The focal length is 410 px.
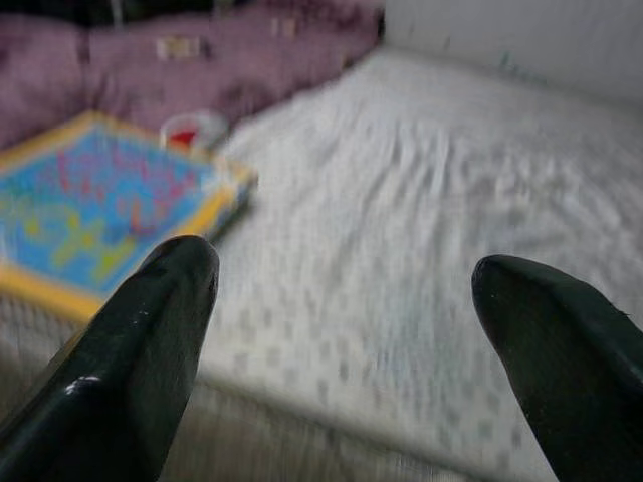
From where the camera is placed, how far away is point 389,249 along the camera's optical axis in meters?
0.35

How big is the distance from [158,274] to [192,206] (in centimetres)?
24.9

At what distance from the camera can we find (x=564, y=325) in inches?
2.69

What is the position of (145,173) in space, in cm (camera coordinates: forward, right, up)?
(32.9, -14.5, 5.5)

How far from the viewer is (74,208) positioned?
0.28m

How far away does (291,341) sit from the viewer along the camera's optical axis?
246mm

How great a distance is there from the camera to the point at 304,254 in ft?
1.06

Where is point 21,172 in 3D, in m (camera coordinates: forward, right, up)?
(0.297, -0.220, 0.051)

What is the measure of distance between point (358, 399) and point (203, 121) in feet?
1.11

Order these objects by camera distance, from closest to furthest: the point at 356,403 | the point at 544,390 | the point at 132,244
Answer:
the point at 544,390 → the point at 356,403 → the point at 132,244

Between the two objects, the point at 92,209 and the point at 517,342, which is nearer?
the point at 517,342

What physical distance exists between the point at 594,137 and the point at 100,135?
2.907 ft

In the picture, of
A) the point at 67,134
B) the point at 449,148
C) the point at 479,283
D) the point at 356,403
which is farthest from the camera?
the point at 449,148

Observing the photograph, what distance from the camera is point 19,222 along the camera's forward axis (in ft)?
0.85

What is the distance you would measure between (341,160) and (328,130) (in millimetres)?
101

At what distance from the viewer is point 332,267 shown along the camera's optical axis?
0.31 m

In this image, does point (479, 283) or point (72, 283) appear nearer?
point (479, 283)

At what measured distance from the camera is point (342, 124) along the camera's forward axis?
0.61 metres

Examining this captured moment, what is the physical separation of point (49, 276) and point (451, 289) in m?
0.27

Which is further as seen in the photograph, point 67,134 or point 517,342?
point 67,134

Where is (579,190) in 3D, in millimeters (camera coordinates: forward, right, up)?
(552, 344, 70)

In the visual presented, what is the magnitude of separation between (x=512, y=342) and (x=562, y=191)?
1.758ft

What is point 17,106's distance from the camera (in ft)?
1.08
